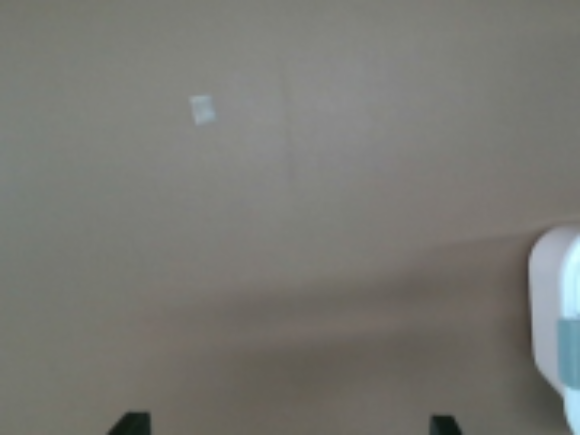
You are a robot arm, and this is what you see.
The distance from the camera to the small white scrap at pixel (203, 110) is 568 mm.
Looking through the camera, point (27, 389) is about 608 mm away.
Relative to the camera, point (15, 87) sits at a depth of 577 mm.
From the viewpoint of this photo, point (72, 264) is 591 mm away.
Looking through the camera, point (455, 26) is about 541 mm away.
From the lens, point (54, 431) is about 610 mm away.
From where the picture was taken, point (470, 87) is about 546 mm away.
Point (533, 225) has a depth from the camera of 543 mm.
